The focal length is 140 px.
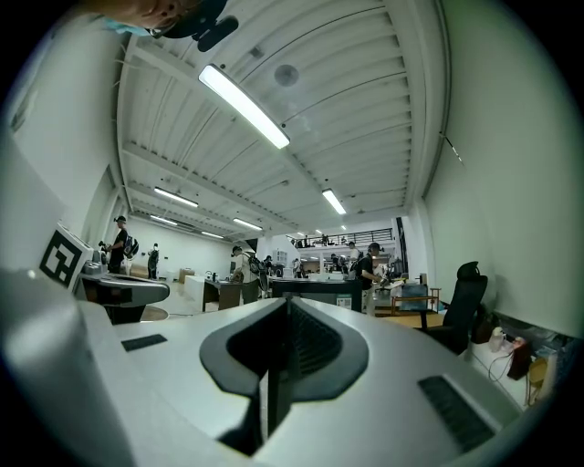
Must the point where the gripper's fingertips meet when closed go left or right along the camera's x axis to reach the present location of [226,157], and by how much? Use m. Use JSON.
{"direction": "left", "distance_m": 1.162}

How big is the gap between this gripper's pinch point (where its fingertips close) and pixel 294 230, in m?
4.737

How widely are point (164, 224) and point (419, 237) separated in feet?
27.951

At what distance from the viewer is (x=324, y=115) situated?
140.8cm

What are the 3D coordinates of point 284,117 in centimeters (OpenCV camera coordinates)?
(-11.0, -145.6, 146.6)

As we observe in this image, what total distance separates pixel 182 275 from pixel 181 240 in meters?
1.523

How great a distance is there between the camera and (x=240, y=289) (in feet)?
8.535

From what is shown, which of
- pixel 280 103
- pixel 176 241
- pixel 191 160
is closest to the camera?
pixel 280 103

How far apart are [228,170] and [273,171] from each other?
2.956ft

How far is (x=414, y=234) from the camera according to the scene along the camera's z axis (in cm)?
278.2

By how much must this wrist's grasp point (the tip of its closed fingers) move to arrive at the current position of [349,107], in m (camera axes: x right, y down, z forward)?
(0.681, -1.540, 1.145)

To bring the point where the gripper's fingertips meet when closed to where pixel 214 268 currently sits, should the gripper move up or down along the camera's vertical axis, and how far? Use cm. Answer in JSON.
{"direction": "down", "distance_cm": 159.1}

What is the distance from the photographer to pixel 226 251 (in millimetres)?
5772

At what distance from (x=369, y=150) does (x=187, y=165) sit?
3365 millimetres

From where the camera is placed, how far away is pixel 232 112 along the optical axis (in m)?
1.351

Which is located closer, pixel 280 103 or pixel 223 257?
pixel 280 103

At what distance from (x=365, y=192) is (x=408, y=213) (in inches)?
61.25

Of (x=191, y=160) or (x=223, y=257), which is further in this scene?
(x=223, y=257)

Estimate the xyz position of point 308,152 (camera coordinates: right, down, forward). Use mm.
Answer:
(259, -1261, 2040)

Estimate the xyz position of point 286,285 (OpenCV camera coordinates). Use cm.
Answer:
(-2.5, 23.8, 56.9)

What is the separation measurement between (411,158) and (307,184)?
1938 millimetres

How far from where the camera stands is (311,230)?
4.689m

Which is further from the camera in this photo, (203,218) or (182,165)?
(203,218)

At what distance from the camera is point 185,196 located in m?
3.392

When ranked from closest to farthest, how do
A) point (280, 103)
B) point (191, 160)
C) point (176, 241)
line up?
point (280, 103), point (191, 160), point (176, 241)

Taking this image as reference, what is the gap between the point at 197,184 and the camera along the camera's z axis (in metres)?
2.598

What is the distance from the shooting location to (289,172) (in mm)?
2532
